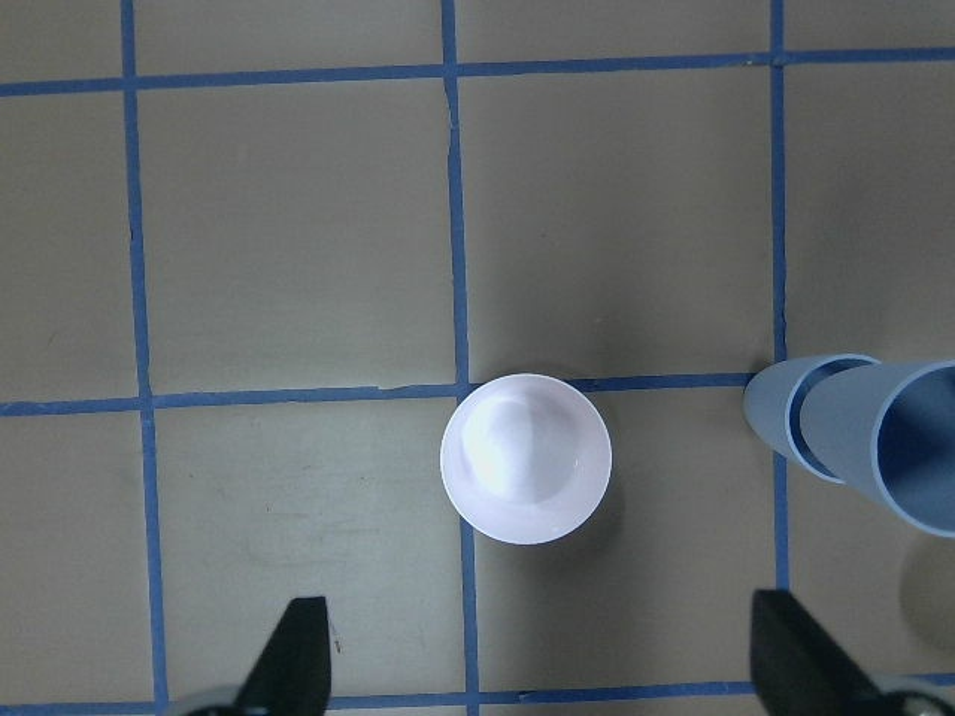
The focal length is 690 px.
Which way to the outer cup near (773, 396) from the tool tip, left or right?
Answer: right
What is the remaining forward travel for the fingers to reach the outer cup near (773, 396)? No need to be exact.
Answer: approx. 298 mm
